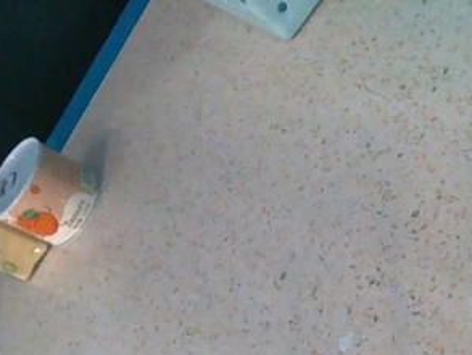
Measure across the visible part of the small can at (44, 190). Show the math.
True size: about 6.7 cm
Edge pixels: (25, 229), (61, 156)
Apparent size = sqrt((61 - 25)^2 + (229 - 156)^2) = 81 px
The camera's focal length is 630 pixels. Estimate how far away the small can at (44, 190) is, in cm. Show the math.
Depth = focal length * true size / apparent size = 630 * 6.7 / 81 = 52.1 cm
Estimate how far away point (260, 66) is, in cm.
46.1
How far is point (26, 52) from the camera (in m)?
0.68
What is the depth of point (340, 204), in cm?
34.5
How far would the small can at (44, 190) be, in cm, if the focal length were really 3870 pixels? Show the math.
Depth = focal length * true size / apparent size = 3870 * 6.7 / 81 = 320.1 cm
